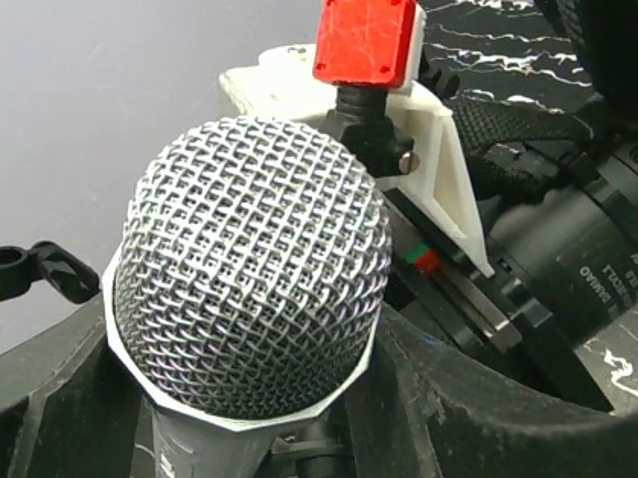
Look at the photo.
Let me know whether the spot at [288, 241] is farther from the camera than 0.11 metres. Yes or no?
no
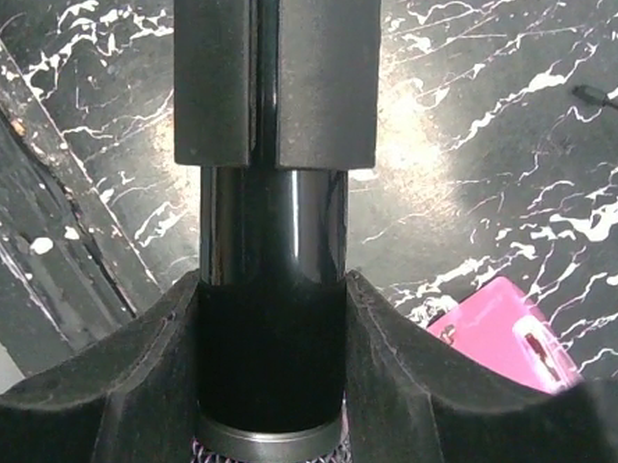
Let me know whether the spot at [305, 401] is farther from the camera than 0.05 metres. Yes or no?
yes
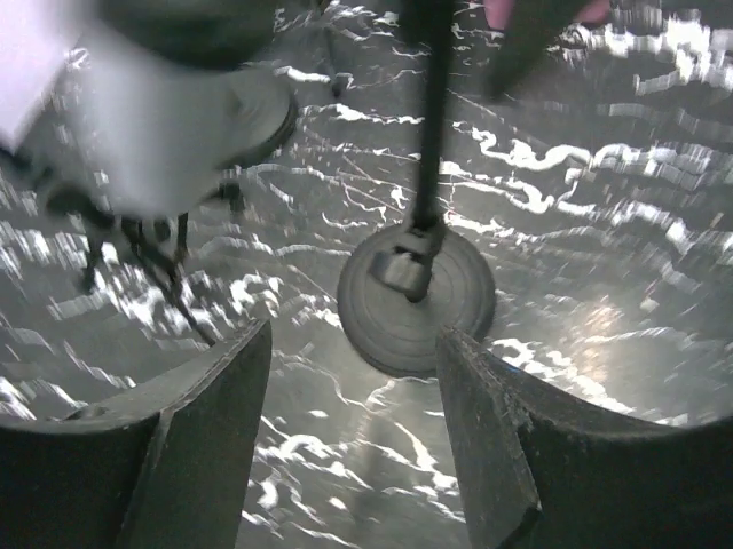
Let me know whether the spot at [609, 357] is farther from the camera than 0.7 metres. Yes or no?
no
